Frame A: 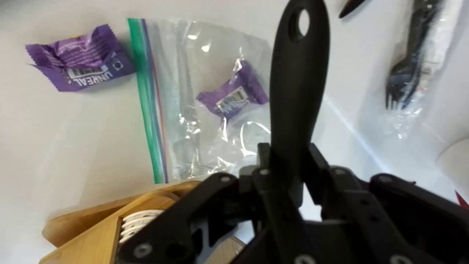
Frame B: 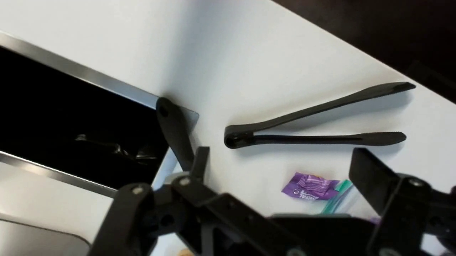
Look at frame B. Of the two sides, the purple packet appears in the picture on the right.
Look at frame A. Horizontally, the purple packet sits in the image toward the left.
